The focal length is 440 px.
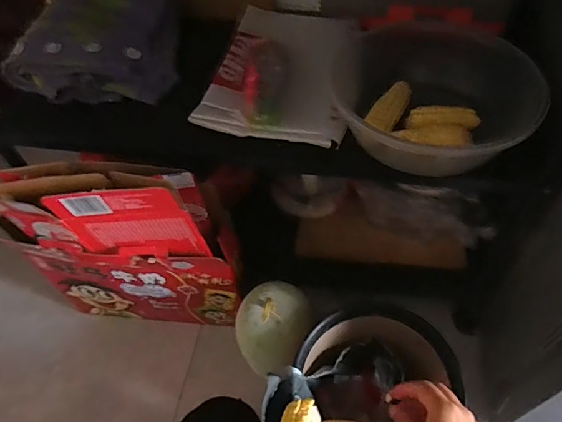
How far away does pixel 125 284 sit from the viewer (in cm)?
87.1

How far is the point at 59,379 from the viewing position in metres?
0.975

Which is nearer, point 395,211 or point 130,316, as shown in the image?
point 395,211

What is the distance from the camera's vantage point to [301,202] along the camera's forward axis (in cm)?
103.5

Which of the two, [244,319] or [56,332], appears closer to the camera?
[244,319]

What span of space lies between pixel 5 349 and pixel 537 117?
117.7cm

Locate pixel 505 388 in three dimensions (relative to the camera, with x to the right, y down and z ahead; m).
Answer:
(0.396, 0.312, 0.740)

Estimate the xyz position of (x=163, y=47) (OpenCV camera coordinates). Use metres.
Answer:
(-0.213, -0.298, 0.822)

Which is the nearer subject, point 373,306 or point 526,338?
point 526,338

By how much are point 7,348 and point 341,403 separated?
2.601ft

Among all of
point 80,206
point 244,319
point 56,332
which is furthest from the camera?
point 56,332

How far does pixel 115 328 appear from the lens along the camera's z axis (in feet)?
3.355

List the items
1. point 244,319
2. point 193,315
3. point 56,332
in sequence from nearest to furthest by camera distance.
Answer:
point 244,319 < point 193,315 < point 56,332

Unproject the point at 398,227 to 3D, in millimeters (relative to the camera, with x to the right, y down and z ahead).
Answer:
(236, 33, 860)

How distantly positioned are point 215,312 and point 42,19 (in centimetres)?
65.8

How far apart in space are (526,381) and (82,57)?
3.066 feet

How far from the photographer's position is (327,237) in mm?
968

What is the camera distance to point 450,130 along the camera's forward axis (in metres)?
0.628

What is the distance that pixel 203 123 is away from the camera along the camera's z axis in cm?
71.5

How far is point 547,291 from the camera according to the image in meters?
0.652

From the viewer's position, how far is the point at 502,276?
32.06 inches

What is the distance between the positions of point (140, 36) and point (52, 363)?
2.403 ft

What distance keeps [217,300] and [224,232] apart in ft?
0.631
